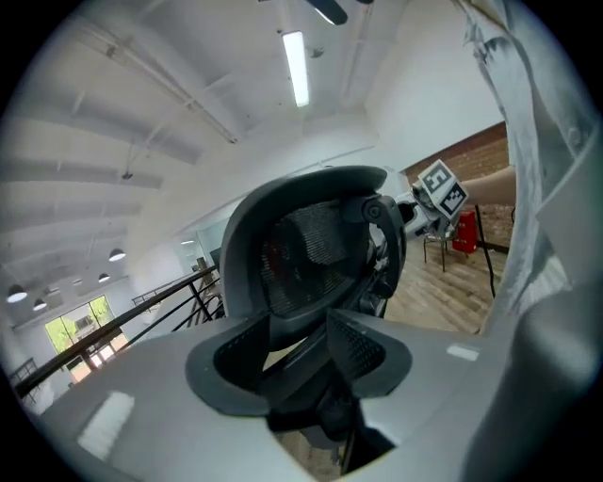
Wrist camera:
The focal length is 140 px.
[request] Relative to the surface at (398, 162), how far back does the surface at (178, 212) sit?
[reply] 0.73 m
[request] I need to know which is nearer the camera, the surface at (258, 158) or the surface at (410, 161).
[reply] the surface at (410, 161)
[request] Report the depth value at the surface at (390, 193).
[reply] 2.80 m
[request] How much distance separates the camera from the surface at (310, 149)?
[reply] 2.85 m
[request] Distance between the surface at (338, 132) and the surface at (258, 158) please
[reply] 1.94 m
